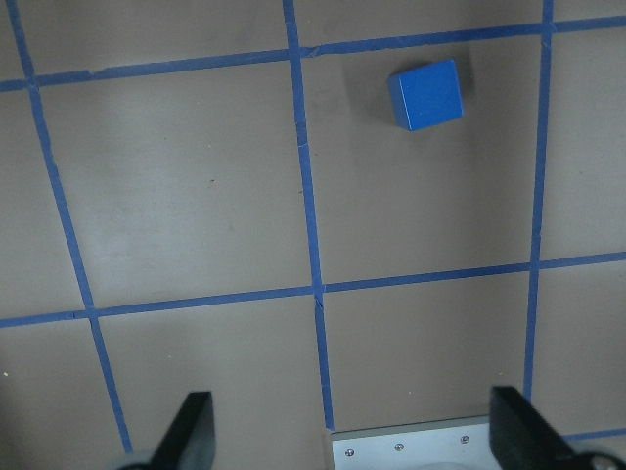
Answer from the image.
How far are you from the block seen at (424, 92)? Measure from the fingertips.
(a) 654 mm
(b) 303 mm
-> b
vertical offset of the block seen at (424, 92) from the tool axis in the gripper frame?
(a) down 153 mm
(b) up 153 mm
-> b
